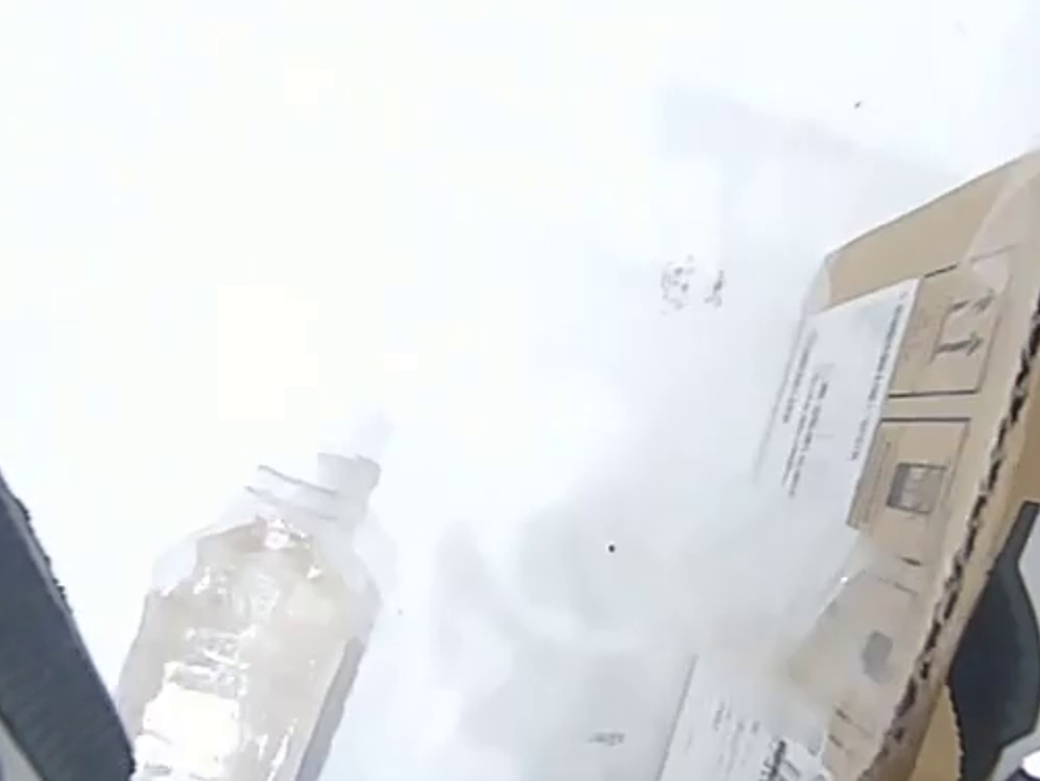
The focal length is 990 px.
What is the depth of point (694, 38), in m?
0.350
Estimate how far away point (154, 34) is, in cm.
34.3
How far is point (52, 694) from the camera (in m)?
0.100
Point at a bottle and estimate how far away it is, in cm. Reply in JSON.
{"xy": [231, 684], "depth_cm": 35.7}
